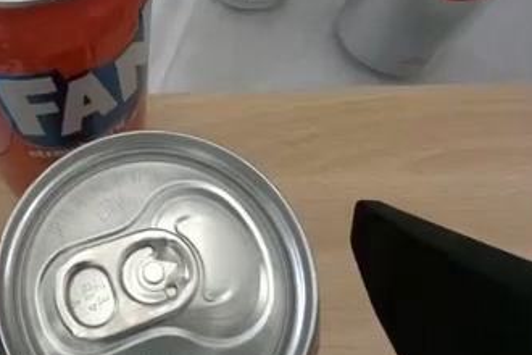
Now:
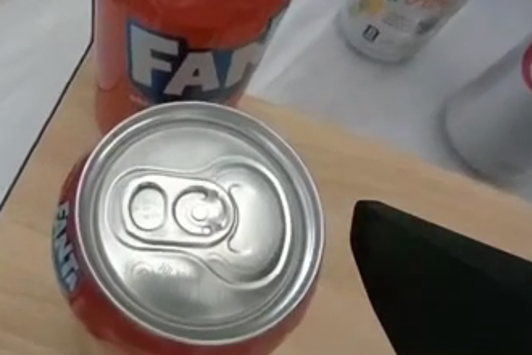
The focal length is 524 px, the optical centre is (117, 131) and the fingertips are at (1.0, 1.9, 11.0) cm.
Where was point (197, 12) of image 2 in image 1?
[56, 36]
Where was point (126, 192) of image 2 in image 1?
[57, 287]
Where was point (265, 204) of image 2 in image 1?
[223, 224]
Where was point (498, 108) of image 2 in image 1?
[383, 10]
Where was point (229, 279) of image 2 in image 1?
[223, 338]
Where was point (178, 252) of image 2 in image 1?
[148, 335]
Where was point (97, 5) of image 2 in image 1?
out of view
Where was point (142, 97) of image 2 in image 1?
[43, 149]
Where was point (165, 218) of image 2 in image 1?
[116, 299]
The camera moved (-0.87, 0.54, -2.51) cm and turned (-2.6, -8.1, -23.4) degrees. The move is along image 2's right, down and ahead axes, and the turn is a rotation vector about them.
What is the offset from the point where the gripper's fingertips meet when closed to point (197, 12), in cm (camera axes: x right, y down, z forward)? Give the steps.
In image 1: (56, 36)
Lens distortion: small
Without the rotation = (56, 36) rotated by (2.6, 8.1, 23.4) degrees = (176, 10)
Shift in x = 176 - 197 = -21 px
Pixels from centre = 176 - 117 = 59 px
Depth = (focal length * move right - pixels from centre * move ahead) / shift = (524 * (-0.87) - 59 * (-2.51)) / (-21) = (-455.88 - (-148.09)) / (-21) = -307.79 / (-21) = 14.7 cm
Right of the camera = (x - centre x) * depth / focal length = (197 - 117) * 14.7 / 524 = 2.2 cm
Down from the camera = (y - centre y) * depth / focal length = (12 - 131) * 14.7 / 524 = -3.3 cm
From the fingertips = (right, down, depth) - fingertips = (2.2, -3.3, 14.7) - (1.0, 1.9, 11.0) = (1.2, -5.2, 3.7) cm
Would closing now pinch that exact spot? no
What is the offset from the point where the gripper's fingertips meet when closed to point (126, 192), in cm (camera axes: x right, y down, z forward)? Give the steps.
In image 1: (57, 287)
Lens distortion: small
Without the rotation = (57, 287) rotated by (2.6, 8.1, 23.4) degrees = (79, 239)
Shift in x = 79 - 126 = -47 px
Pixels from centre = 79 - 117 = -38 px
Depth = (focal length * move right - pixels from centre * move ahead) / shift = (524 * (-0.87) - (-38) * (-2.51)) / (-47) = (-455.88 - 95.38) / (-47) = -551.26 / (-47) = 11.7 cm
Right of the camera = (x - centre x) * depth / focal length = (126 - 117) * 11.7 / 524 = 0.2 cm
Down from the camera = (y - centre y) * depth / focal length = (192 - 131) * 11.7 / 524 = 1.4 cm
From the fingertips = (right, down, depth) - fingertips = (0.2, 1.4, 11.7) - (1.0, 1.9, 11.0) = (-0.8, -0.5, 0.7) cm
Would closing now pinch that exact spot? maybe
